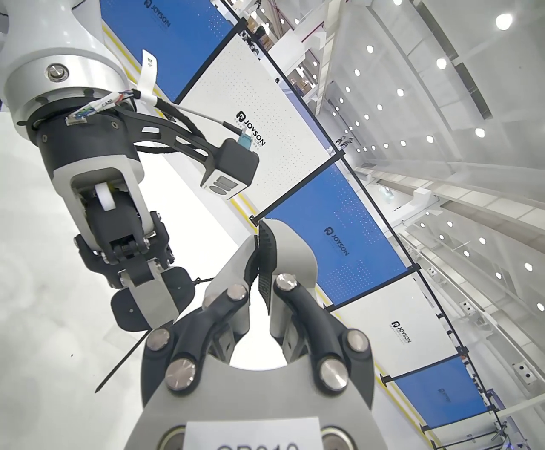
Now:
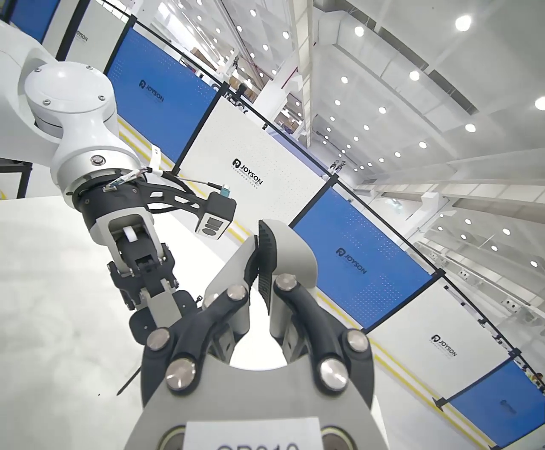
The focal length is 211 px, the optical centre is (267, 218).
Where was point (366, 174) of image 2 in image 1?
[367, 157]
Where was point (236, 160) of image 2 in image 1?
[240, 113]
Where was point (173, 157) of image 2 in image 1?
[170, 94]
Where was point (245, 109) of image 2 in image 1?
[260, 55]
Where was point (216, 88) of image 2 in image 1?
[232, 23]
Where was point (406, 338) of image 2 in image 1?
[368, 319]
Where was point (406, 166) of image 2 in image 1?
[408, 157]
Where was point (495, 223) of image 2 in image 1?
[475, 231]
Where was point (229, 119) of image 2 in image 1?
[241, 63]
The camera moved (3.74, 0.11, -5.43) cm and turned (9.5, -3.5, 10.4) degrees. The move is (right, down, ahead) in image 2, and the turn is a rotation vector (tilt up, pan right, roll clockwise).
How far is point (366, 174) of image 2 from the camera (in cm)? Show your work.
Same point in image 1: (367, 157)
Lens distortion: small
Without the rotation = (367, 157) rotated by (-9.5, 3.5, -10.4) degrees = (369, 174)
Parallax in x = 369 − 366 = 3 px, too small to triangulate
Depth by eye ≈ 554.8 cm
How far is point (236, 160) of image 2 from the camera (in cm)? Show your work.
Same point in image 1: (240, 113)
Lens distortion: small
Without the rotation = (240, 113) rotated by (-9.5, 3.5, -10.4) degrees = (240, 159)
Parallax in x = 240 − 236 = 4 px, too small to triangulate
Depth by eye ≈ 156.8 cm
